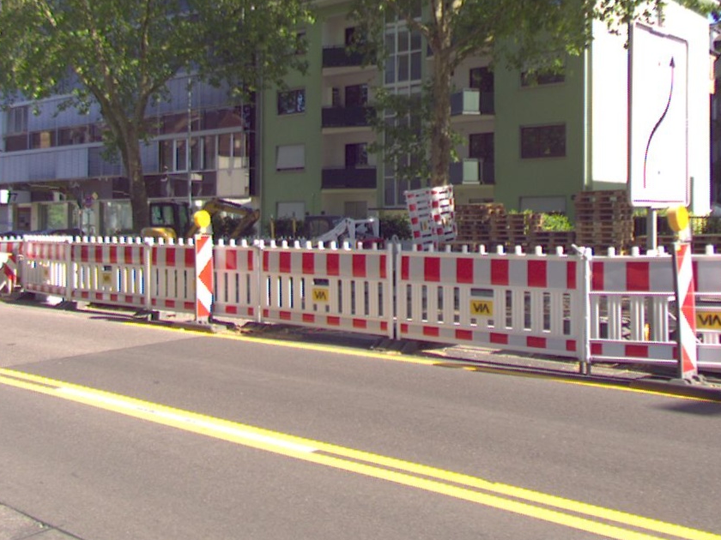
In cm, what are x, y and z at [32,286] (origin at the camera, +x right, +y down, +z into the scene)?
(-566, 27, 1472)

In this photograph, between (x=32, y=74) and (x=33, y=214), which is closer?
(x=32, y=74)

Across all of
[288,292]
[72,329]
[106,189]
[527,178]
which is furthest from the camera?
[106,189]

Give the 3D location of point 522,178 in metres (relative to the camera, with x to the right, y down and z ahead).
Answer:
(6.38, -3.52, 33.71)

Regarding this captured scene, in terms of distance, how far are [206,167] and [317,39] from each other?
32.7ft

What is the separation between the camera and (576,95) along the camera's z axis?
32.1 metres

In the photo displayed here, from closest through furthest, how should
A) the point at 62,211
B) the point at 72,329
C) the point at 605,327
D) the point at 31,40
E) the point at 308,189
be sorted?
the point at 72,329, the point at 605,327, the point at 31,40, the point at 308,189, the point at 62,211

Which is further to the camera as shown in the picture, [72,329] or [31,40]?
[31,40]

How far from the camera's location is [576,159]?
32.2m

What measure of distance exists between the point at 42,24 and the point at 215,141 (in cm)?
1076

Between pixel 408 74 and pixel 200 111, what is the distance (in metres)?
13.5

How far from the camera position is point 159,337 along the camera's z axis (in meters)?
10.7

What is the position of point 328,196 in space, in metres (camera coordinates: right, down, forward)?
(-1.54, -3.48, 41.19)

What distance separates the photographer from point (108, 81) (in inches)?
1398

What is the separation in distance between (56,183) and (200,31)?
28013 mm

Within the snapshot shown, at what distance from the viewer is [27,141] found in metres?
57.0

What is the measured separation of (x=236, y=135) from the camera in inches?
1725

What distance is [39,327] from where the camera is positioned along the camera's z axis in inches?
456

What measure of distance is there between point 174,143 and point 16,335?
37.9 m

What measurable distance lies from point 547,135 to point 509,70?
10499mm

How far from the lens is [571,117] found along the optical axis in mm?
32334

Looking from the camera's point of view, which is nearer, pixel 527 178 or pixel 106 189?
pixel 527 178

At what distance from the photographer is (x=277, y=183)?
42.7 metres
